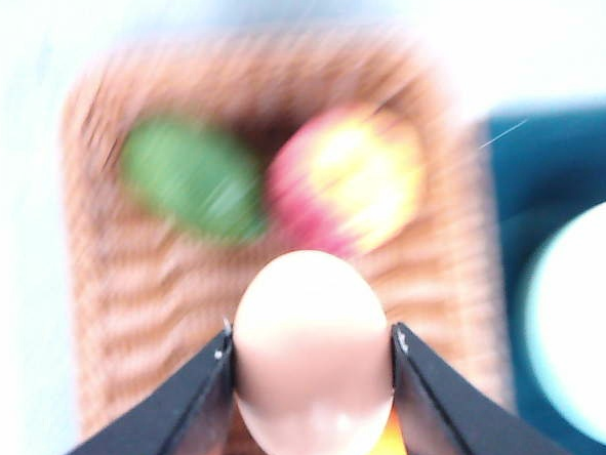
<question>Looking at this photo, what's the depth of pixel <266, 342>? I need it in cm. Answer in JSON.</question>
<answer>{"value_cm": 11.2}</answer>
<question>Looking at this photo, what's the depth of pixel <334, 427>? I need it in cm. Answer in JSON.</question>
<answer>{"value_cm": 11.1}</answer>
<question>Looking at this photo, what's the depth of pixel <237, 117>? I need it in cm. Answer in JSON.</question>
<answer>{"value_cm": 27.4}</answer>
